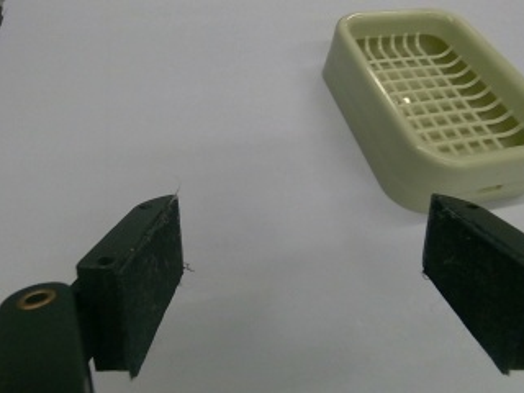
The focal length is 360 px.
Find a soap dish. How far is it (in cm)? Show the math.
Location: (460, 131)
Endpoints: (341, 20), (514, 194)
Apparent size = sqrt((514 - 341)^2 + (194 - 20)^2) = 245 px
Physical size: about 13.1 cm
Distance from the camera = focal length * physical size / apparent size = 360 * 13.1 / 245 = 19.2 cm
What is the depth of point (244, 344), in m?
0.131
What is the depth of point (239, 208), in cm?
16.5
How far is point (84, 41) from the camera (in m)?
0.230
